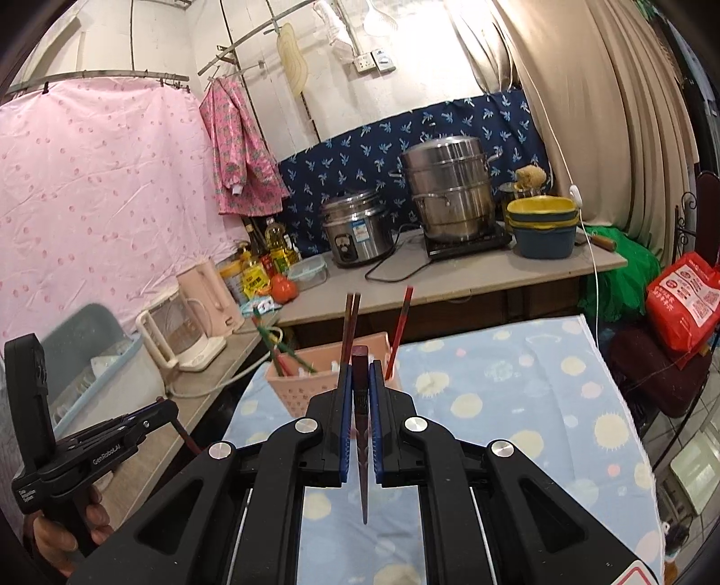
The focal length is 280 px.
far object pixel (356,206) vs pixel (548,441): Pixel (356,206)
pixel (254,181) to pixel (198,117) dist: 48.2 cm
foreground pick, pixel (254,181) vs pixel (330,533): Pixel (330,533)
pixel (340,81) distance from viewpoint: 100.2 cm
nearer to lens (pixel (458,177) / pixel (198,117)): Pixel (458,177)
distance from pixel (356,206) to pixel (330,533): 93.4 cm
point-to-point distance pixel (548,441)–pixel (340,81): 146.5 cm
